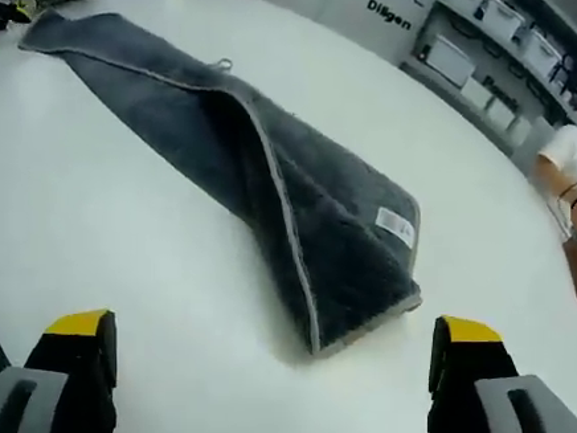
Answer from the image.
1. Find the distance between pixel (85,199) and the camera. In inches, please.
7.0 inches
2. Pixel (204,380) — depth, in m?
0.143 meters
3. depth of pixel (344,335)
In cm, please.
18.2 centimeters
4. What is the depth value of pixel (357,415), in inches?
6.2 inches
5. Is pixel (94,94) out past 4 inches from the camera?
yes
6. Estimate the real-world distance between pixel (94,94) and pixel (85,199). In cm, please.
16.3 centimeters
